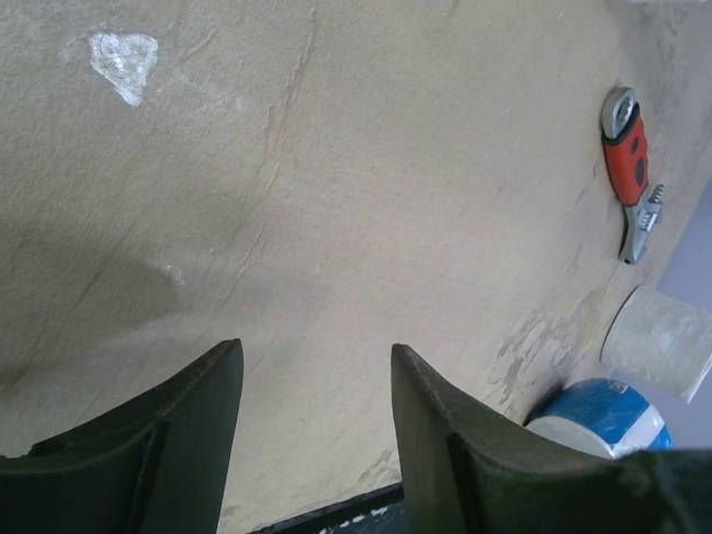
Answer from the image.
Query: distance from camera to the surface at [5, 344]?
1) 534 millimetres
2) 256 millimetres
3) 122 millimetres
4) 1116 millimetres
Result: 3
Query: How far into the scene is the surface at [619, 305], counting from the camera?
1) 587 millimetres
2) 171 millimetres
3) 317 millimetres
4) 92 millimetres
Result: 1
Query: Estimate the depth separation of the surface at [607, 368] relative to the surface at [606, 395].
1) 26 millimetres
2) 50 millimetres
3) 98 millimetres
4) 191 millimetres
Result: 4
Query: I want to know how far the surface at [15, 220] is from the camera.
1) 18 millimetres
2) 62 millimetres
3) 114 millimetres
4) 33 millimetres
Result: 3
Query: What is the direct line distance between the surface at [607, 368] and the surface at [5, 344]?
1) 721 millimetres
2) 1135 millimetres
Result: 1
